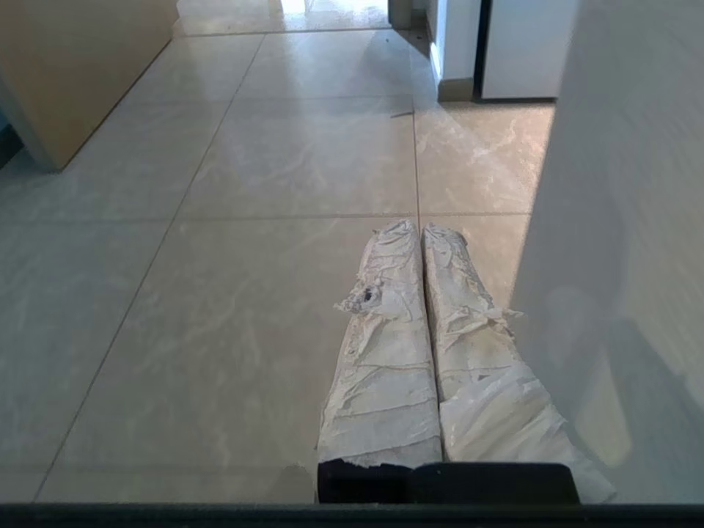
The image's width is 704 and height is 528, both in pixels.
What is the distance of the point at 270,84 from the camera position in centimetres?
169.7

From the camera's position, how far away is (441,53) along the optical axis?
1475mm

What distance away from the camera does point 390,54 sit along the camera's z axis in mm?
1817

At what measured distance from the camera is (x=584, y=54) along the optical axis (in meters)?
0.264

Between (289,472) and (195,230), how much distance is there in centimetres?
65.1

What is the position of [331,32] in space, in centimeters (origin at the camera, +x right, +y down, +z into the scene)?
(-8.7, -98.0, 201.8)

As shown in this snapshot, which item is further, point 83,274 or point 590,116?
point 83,274

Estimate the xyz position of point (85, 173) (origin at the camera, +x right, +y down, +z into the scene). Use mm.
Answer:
(-750, -255, 1376)

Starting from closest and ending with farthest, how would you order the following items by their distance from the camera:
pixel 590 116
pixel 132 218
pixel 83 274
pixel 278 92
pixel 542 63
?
pixel 590 116 → pixel 83 274 → pixel 132 218 → pixel 542 63 → pixel 278 92

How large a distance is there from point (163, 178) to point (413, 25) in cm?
127.6

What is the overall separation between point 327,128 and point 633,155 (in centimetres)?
130.6

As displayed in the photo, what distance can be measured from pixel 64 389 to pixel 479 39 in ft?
4.453

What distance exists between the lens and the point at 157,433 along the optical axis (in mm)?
801

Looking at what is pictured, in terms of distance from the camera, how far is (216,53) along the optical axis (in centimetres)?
192.7

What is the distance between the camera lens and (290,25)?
2.105 metres

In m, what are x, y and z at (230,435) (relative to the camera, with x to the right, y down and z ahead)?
(-0.198, 0.281, 0.787)

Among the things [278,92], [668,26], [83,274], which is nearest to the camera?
[668,26]

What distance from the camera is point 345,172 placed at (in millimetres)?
1282

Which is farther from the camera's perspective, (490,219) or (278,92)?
(278,92)

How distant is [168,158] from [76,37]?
47.5cm

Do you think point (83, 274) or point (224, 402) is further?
point (83, 274)

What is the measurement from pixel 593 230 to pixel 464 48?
1.325 meters

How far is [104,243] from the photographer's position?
1.155 metres
